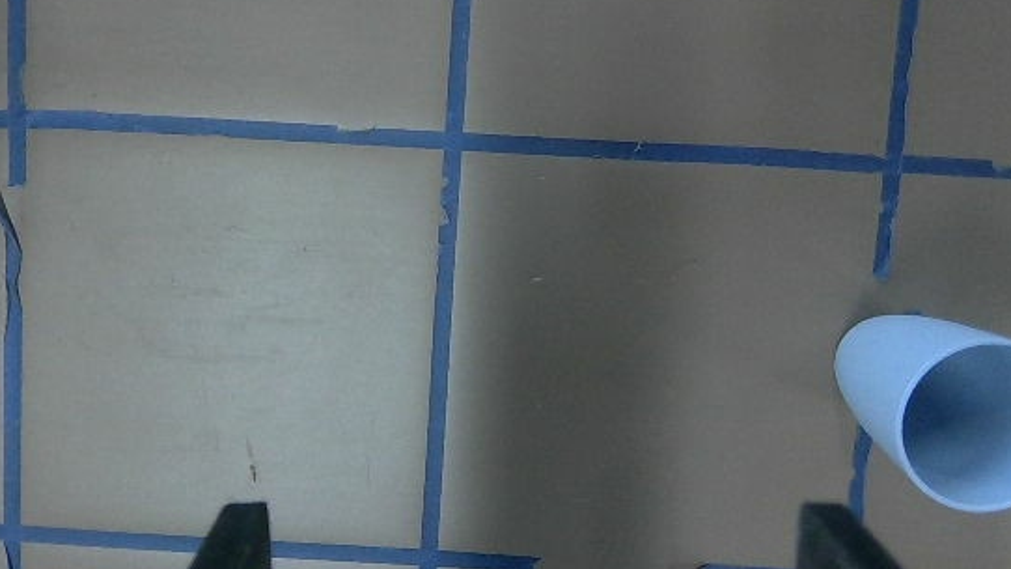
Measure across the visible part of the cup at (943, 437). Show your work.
Physical size: about 8.3 cm
Edges: (943, 321), (943, 504)
Size in pixels = 504 - 321 = 183 px
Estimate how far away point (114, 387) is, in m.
0.489
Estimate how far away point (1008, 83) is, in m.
0.468
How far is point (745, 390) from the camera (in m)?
0.485
